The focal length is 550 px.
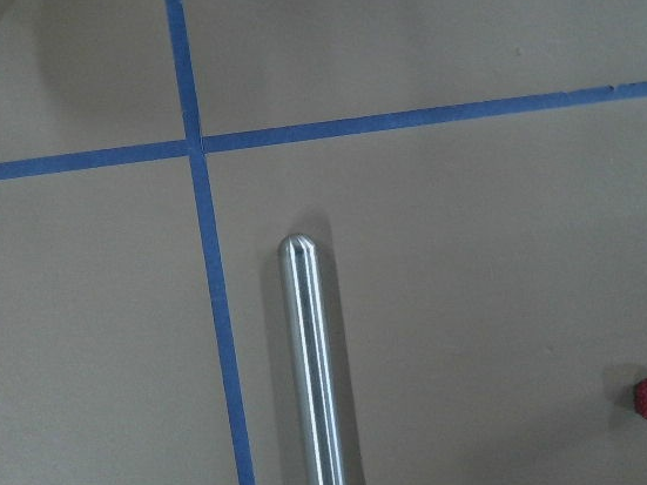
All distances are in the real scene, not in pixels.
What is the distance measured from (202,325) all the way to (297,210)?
9.1 centimetres

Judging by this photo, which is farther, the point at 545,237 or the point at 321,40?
the point at 545,237

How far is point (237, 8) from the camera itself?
318 mm

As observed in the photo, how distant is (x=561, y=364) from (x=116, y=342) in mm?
282

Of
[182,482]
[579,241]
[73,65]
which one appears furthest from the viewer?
[579,241]

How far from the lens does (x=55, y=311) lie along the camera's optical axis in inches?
12.50

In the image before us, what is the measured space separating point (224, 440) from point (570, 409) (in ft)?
0.74

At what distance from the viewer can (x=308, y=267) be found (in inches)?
12.85

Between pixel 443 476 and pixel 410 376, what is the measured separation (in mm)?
70

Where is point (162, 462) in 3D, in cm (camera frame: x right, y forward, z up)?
(-9.9, 33.3, -13.5)

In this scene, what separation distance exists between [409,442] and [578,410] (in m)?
0.12

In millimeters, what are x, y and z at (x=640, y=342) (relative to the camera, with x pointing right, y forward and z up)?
(209, 368, -66)

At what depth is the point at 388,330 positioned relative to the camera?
1.133 ft

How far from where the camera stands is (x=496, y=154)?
0.34 metres

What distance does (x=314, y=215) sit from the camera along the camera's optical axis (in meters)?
0.33

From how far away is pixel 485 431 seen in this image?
1.177 feet

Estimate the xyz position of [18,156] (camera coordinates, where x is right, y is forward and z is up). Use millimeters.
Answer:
(-176, 308, 49)

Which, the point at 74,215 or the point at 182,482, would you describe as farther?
the point at 182,482

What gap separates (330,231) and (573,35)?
0.20m

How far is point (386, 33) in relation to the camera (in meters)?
0.33

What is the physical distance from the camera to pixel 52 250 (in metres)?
0.32

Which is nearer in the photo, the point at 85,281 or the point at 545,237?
the point at 85,281

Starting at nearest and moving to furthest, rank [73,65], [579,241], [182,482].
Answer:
[73,65], [182,482], [579,241]
